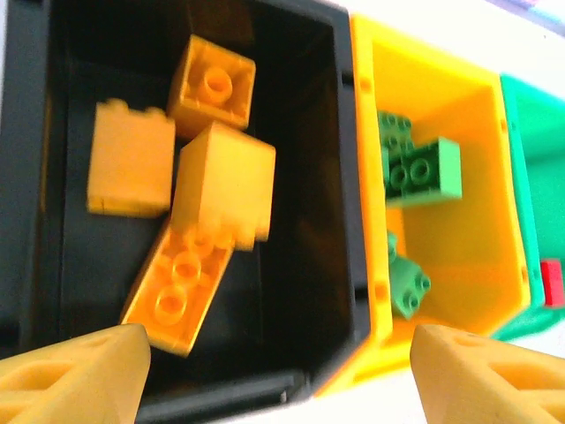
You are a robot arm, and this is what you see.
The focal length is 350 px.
**Pushing the orange-yellow bin at (465, 242) from its left side in the image, would it travel toward the edge or the middle of the photo?
[a] the edge
[b] the middle**
a

**A hand reaching in from which edge of the photo is more likely to knock the orange-yellow bin at (465, 242), right or left?
[a] left
[b] right**
b

**Suppose the image is cut down the middle and the two halves trade places. Would the yellow-orange lego at (130, 174) then sit in the left-hand half?
[a] no
[b] yes**
a

